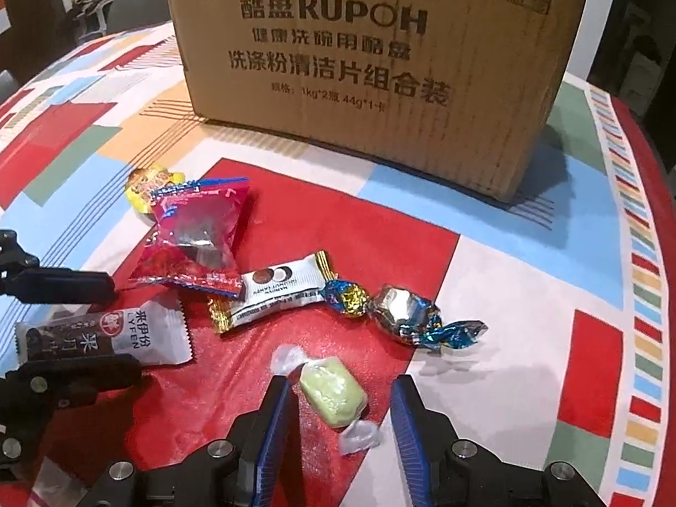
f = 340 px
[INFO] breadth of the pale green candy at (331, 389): 1.8cm
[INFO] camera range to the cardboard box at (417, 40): 11.9cm
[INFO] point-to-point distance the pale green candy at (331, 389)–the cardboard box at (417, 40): 15.2cm
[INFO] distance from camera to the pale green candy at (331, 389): 12.0cm
